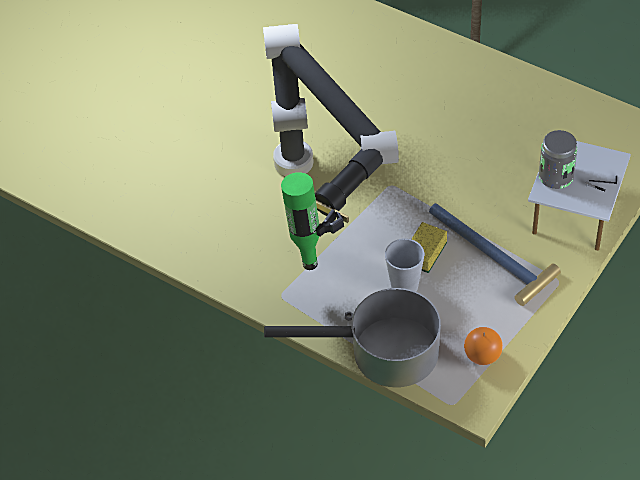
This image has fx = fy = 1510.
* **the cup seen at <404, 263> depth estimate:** 3.04 m.
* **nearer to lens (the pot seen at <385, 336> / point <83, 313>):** The pot seen at <385, 336>.
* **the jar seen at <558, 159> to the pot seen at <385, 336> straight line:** 0.48 m.
